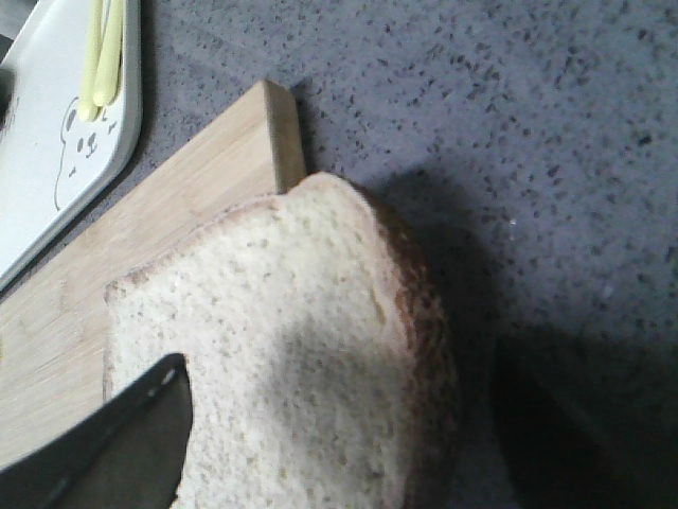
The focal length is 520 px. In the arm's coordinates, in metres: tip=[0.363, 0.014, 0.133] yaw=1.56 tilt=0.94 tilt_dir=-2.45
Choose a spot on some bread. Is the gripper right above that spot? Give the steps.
Bread: at (287, 351)
Spot straight below the gripper: (355, 385)
Offset right in the picture ≈ -0.021 m
Offset up in the picture ≈ 0.010 m
Picture right, in the arm's axes = (cos(yaw), sin(yaw)) = (cos(1.56), sin(1.56)) = (0.011, 1.000)
Picture up, in the arm's axes = (-sin(yaw), cos(yaw)) = (-1.000, 0.011)
Move = offset right × picture right + offset up × picture up = -0.021 × (0.011, 1.000) + 0.010 × (-1.000, 0.011) = (-0.010, -0.021) m
Goal = tip + move = (0.363, 0.014) + (-0.010, -0.021) = (0.353, -0.007) m
Distance to move = √((-0.010)² + (-0.021)²) = 0.023 m
Lined up (within 0.02 m)? 0.023 ≥ 0.02, so no
